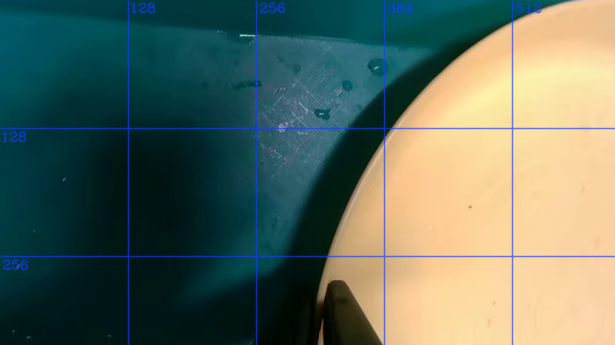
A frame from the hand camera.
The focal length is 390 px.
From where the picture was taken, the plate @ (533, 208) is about 12 cm away.
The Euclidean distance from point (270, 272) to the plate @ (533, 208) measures 8 cm.
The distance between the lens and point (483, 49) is 10 cm.
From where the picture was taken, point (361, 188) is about 10 cm away.
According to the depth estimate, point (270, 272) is 10 cm from the camera.
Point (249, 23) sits 10 cm from the camera.
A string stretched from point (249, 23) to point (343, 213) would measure 5 cm.
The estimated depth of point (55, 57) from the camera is 9 cm.
